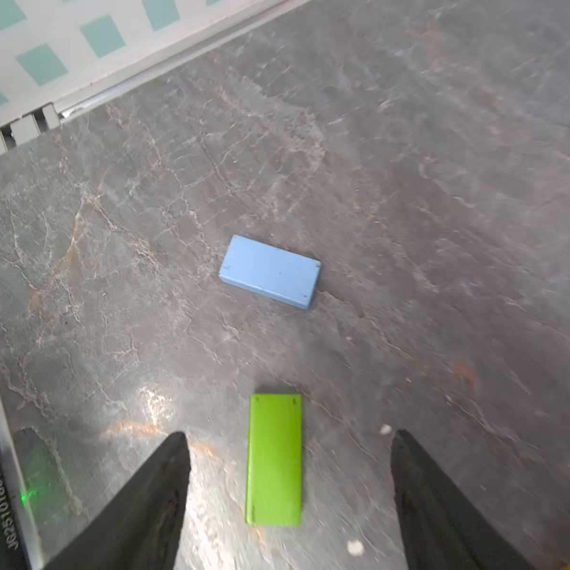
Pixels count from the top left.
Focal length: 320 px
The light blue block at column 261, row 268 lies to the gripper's left.
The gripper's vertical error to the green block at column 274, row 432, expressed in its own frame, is 64 mm down.
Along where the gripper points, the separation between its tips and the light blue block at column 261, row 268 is 122 mm.
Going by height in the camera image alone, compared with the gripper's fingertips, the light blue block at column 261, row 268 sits higher.
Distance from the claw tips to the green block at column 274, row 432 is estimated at 88 mm.
